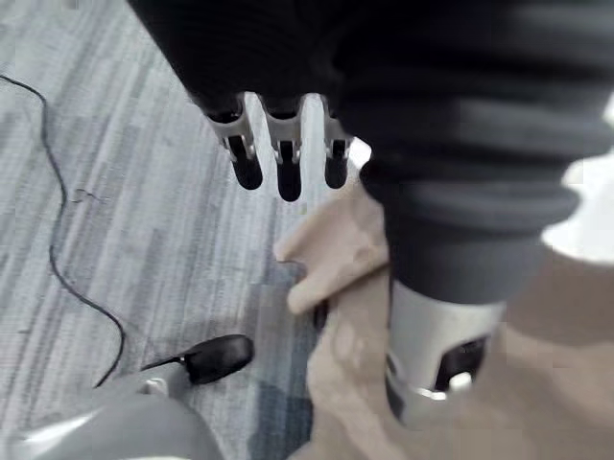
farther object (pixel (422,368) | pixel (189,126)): pixel (189,126)
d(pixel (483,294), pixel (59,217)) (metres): 0.69
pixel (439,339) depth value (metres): 0.08
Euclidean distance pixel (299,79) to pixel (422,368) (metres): 0.08
